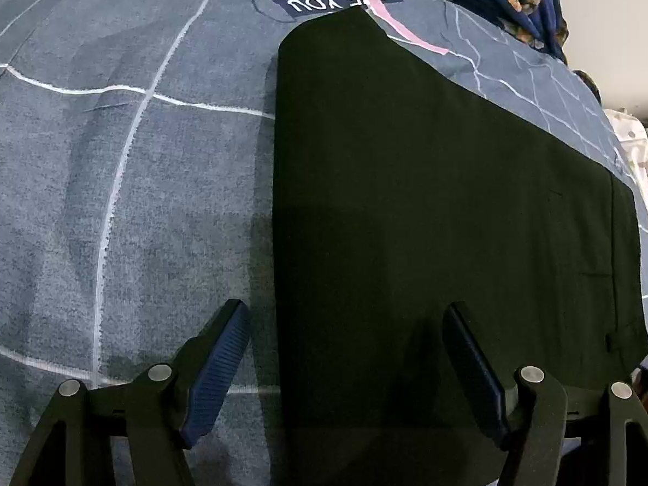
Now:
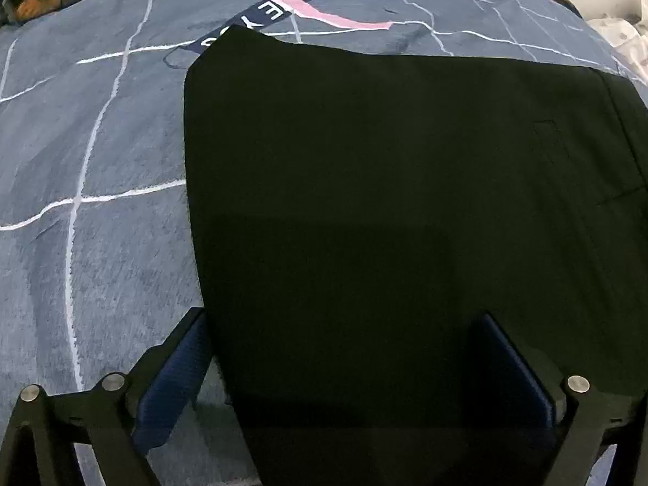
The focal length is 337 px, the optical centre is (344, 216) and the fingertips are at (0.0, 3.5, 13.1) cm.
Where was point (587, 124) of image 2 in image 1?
[586, 210]
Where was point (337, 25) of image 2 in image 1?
[402, 34]
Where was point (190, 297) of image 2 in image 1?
[238, 211]
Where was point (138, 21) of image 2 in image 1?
out of view
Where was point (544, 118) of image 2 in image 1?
[556, 190]
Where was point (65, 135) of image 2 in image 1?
[143, 30]
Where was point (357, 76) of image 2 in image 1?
[436, 94]
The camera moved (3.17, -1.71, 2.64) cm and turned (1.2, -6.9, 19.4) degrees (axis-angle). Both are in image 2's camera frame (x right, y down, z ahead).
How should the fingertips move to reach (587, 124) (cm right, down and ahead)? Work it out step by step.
In image 1: (586, 210)
Lens distortion: too large to triangulate
Depth by eye ≈ 16.8 cm
Right of the camera ≈ 15.6 cm
Down from the camera ≈ -5.9 cm
From the fingertips = (right, down, depth) − fingertips = (15.6, -5.9, 16.8) − (0.0, 3.5, 13.1) = (15.6, -9.4, 3.7) cm
Would the fingertips close on that exact spot? no
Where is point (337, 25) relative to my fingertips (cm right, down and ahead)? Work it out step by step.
In image 1: (402, 34)
Lens distortion: large, but it has little effect on this depth
Corrected for the turn = (402, 34) rotated by (-1.2, 6.9, -19.4) degrees = (379, 24)
Shift in x = 379 − 337 = 42 px
Pixels from centre = 379 − 344 = 35 px
Depth = (focal length × move right − pixels from centre × move ahead) ÷ shift = (337 × 3.17 − 35 × 2.64) ÷ 42 = (1068.29 − 92.4) ÷ 42 = 975.89 ÷ 42 = 23.2 cm
Right of the camera ≈ -0.5 cm
Down from the camera ≈ -14.8 cm
From the fingertips = (right, down, depth) − fingertips = (-0.5, -14.8, 23.2) − (0.0, 3.5, 13.1) = (-0.5, -18.3, 10.1) cm
Would the fingertips close on that exact spot? no
